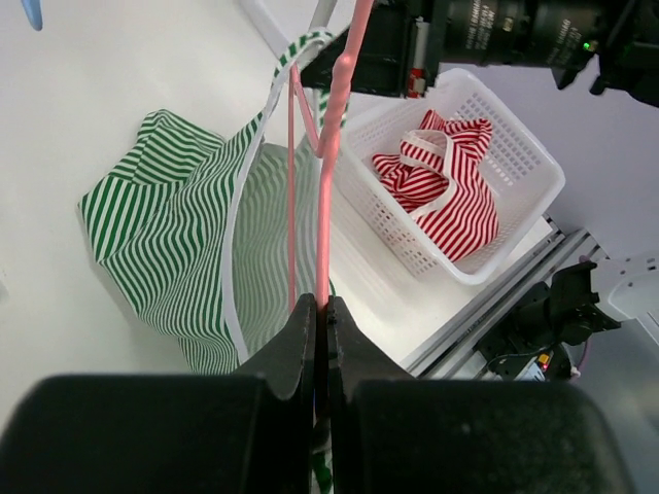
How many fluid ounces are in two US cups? Two US cups contain 16 US fluid ounces.
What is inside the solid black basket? The basket is white, with striped fabric inside.
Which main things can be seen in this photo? Striped fabrics, a basket, robot parts, a table
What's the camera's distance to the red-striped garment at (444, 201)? 528 mm
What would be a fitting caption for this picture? Robot gripper handling striped cloth
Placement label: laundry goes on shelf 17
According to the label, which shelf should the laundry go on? The laundry should go on shelf 17.
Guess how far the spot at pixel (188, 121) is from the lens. 546 mm
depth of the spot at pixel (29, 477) 29 mm
